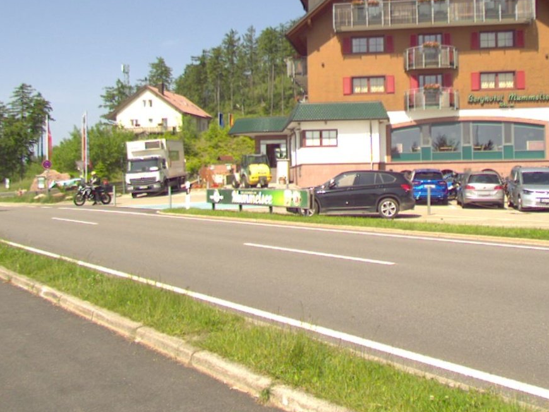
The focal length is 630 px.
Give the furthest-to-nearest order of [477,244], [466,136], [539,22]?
1. [466,136]
2. [539,22]
3. [477,244]

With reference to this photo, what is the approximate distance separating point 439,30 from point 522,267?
1515 inches

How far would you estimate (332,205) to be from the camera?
20750 mm

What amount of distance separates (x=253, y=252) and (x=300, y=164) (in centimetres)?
3438

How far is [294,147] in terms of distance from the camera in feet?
165

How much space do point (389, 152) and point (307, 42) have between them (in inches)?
392

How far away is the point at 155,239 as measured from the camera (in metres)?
14.1

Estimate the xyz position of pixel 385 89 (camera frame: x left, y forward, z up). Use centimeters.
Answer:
(-806, 4479, 820)

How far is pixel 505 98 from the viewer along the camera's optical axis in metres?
43.3

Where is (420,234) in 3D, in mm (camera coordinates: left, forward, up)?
(-3273, 13939, -622)

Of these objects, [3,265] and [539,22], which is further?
[539,22]

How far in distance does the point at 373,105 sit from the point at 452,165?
23.5ft

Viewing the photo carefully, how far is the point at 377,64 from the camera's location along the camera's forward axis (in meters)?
44.9

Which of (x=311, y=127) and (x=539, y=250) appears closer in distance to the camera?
(x=539, y=250)

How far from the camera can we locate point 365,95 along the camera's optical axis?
4510 centimetres

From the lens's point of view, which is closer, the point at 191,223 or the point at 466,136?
the point at 191,223

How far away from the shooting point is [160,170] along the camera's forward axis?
42.7 m

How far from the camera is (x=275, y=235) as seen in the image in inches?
581

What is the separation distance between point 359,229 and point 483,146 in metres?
37.2

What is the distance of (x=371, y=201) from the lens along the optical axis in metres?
20.6

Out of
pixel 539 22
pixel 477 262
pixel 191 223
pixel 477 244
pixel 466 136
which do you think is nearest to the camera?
pixel 477 262

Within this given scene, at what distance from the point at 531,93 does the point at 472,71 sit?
4.37 metres

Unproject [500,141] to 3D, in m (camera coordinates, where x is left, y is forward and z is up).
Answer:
(-18.52, 50.32, 5.07)
